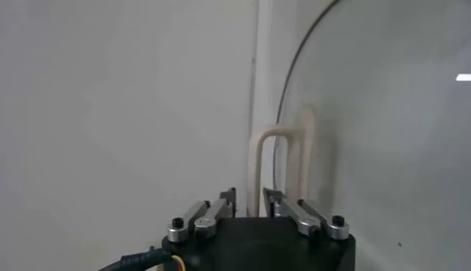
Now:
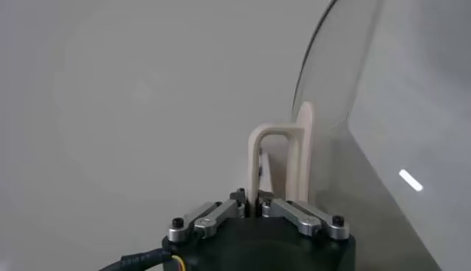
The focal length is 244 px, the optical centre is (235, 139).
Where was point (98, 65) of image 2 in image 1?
out of view
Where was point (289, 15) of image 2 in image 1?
[174, 100]
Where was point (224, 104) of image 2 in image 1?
[111, 191]
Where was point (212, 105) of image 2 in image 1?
[96, 193]
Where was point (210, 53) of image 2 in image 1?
[92, 135]
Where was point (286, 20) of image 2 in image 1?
[172, 104]
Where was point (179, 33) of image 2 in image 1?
[57, 113]
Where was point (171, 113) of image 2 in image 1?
[43, 203]
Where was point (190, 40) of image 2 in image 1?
[69, 121]
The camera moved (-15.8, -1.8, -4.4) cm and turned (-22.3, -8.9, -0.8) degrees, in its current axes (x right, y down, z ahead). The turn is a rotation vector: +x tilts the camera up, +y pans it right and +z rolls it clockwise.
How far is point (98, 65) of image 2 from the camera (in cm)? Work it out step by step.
Same point in image 1: out of view, so can't triangulate
Estimated depth ≈ 54.8 cm
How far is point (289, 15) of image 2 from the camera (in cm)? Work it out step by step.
Same point in image 1: (174, 100)
Lens distortion: small
Corrected for the turn = (174, 100) rotated by (22.3, 8.9, 0.8) degrees = (209, -8)
Parallax in x = 209 - 289 = -80 px
Pixels from centre = 209 - 235 = -26 px
Depth = (focal length * move right - pixels from centre * move ahead) / parallax = (244 * (-15.8) - (-26) * (-4.4)) / (-80) = (-3855.2 - 114.4) / (-80) = -3969.6 / (-80) = 49.6 cm
